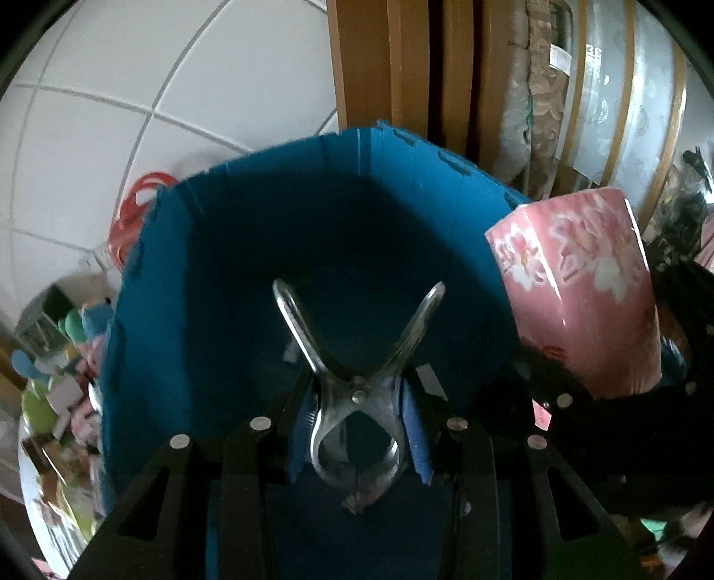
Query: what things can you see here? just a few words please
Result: blue bin, metal clip, pink flowery package, red cord, colourful clutter
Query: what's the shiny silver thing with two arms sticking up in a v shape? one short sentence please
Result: it looks like a metal spring clip.
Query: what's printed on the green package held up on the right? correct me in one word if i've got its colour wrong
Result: pink
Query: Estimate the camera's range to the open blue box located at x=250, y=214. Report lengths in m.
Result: 0.465
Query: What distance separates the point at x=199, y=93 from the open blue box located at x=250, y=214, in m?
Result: 0.338
